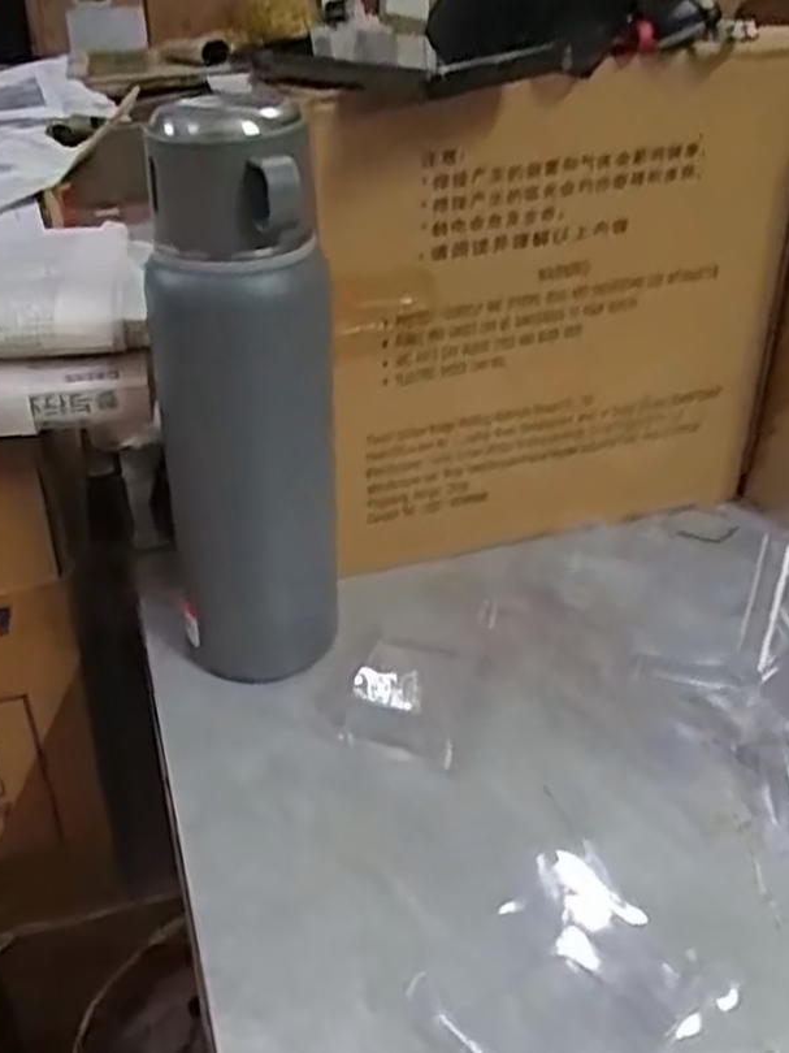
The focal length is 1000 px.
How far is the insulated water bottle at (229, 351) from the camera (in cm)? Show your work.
Opposite edges: (229, 92), (252, 682)
Physical span ≈ 27.8 cm
Apparent span = √((252 - 229)² + (682 - 92)²) = 590 px
Depth = focal length · physical span / apparent span = 1000 · 27.8 / 590 = 47.1 cm
